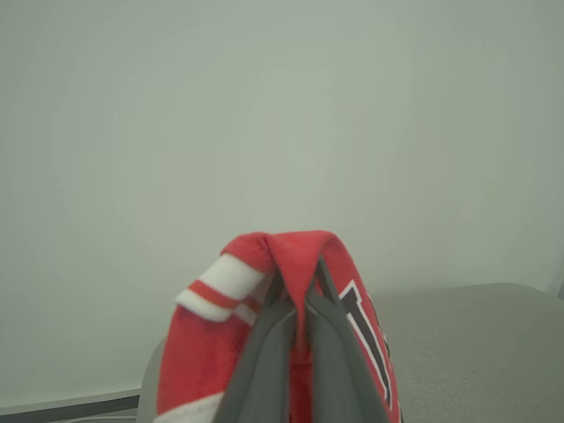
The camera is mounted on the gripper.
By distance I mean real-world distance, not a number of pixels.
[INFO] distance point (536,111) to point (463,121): 271 mm
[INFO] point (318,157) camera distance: 707 mm
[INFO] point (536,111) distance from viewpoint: 817 mm
